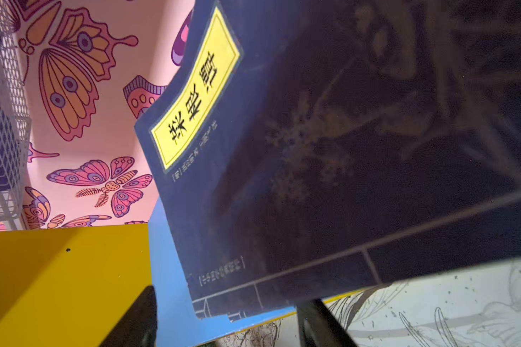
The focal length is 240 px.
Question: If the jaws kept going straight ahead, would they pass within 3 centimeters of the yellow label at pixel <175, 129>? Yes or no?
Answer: No

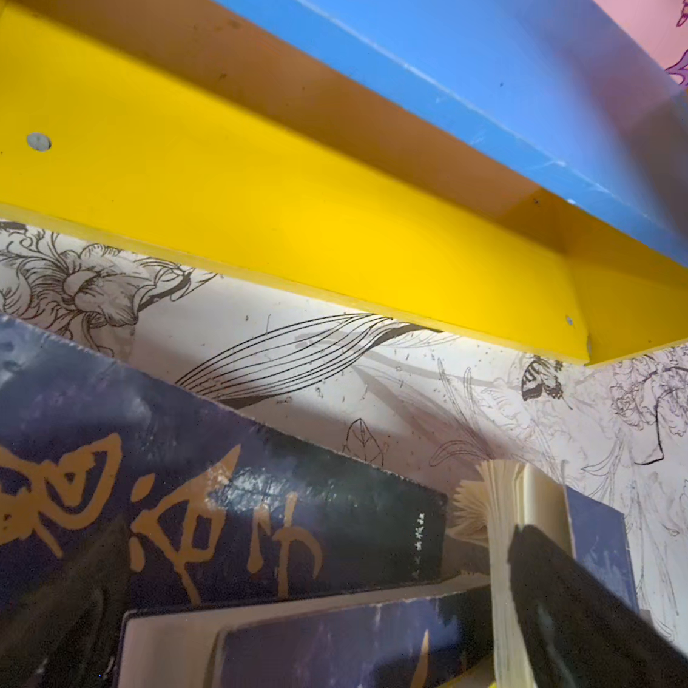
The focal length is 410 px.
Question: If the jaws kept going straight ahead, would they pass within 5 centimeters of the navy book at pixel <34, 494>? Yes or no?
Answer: No

